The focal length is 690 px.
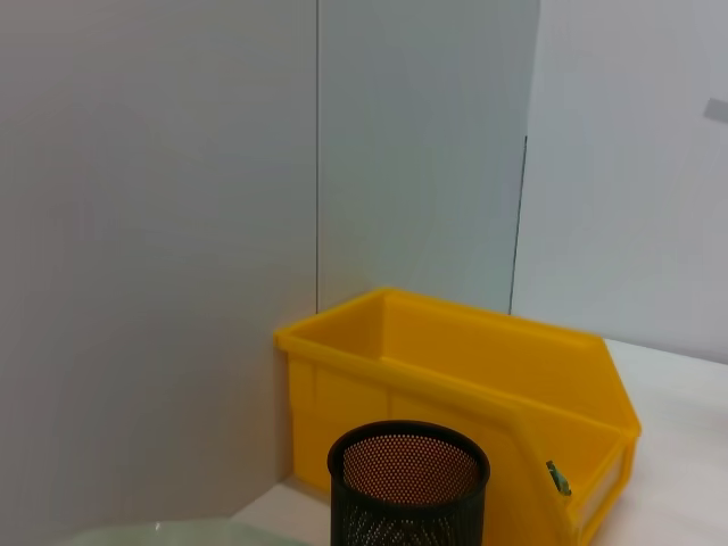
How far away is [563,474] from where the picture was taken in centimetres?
50.3

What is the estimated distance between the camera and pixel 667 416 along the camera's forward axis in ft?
2.058

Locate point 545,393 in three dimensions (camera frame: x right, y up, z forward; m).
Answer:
(0.138, -0.086, 0.508)

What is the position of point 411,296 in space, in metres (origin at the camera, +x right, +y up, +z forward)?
(0.045, -0.017, 0.568)

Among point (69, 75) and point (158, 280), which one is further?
point (158, 280)

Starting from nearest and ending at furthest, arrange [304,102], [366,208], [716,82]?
[304,102], [366,208], [716,82]

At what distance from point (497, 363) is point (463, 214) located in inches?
8.50

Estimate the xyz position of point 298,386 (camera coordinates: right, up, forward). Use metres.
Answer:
(-0.040, -0.077, 0.480)

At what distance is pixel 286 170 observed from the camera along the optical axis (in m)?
0.453

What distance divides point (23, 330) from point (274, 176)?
0.600ft

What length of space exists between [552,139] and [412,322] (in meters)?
0.345

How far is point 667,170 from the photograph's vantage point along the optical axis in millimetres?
736

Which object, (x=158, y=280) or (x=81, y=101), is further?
(x=158, y=280)

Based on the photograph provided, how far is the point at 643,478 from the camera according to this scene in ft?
1.737

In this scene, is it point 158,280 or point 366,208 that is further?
point 366,208

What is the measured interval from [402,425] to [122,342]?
158mm

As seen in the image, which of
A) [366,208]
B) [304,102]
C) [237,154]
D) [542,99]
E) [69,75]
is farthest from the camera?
[542,99]

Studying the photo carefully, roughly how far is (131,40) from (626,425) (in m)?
0.389

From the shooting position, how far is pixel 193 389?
1.377 ft

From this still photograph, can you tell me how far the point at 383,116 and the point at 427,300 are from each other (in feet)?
0.492

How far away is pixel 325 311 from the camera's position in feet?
1.709

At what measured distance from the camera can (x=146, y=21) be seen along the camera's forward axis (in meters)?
0.342

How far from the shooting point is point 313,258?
0.498 meters
